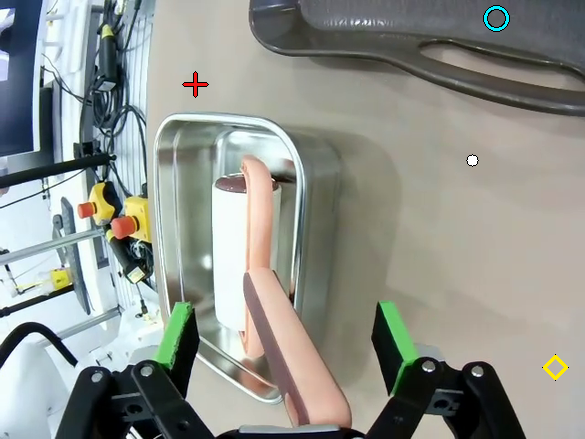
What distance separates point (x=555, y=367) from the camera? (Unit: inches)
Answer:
5.3 inches
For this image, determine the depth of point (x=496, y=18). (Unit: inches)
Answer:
4.6 inches
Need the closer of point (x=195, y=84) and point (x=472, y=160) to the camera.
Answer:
Point (x=472, y=160)
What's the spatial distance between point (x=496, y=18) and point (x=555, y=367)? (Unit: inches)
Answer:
7.5 inches
